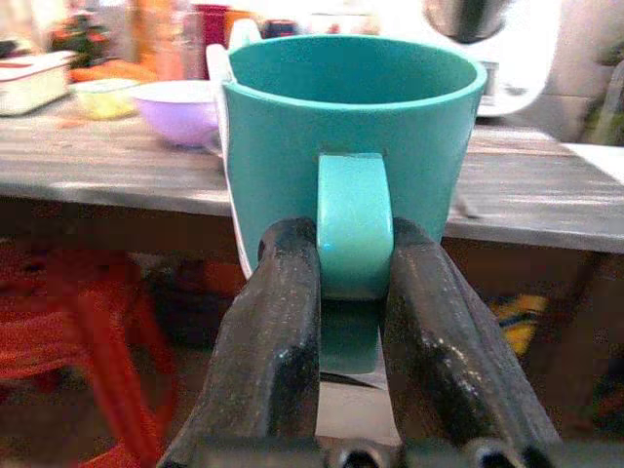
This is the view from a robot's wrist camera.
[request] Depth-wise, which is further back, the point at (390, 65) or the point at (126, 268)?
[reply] The point at (126, 268)
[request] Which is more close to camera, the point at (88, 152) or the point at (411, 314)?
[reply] The point at (411, 314)
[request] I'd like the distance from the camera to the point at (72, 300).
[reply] 25.8 inches
